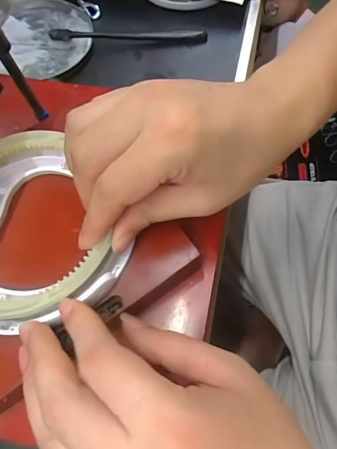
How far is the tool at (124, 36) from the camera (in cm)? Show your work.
Opposite edges: (49, 35), (207, 37)
Actual size parallel to the image plane ≈ 18.1 cm
Size in the image = √((207 − 49)² + (37 − 35)²) = 158 px
Focal length ≈ 360 px
Depth = focal length × actual size ÷ size in the image = 360 × 18.1 ÷ 158 = 41.2 cm
